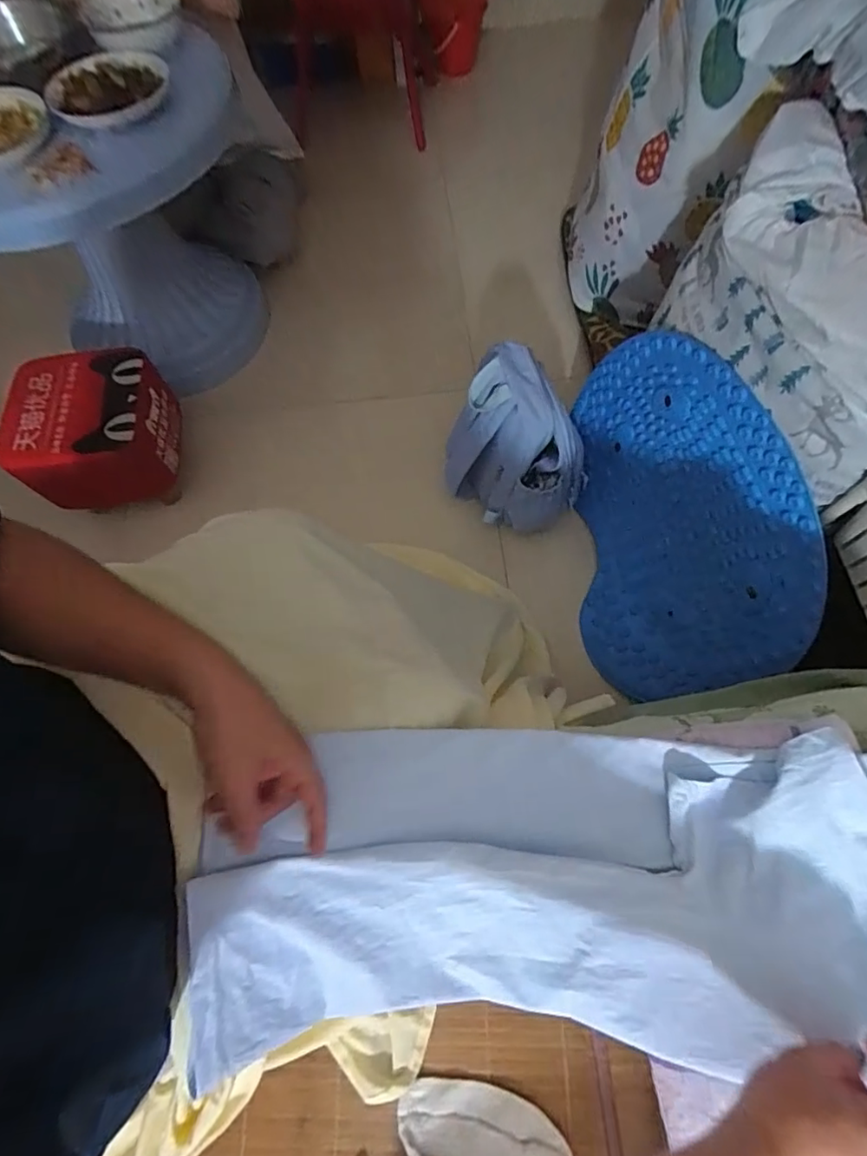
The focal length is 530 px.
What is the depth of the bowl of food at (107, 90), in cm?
83.6
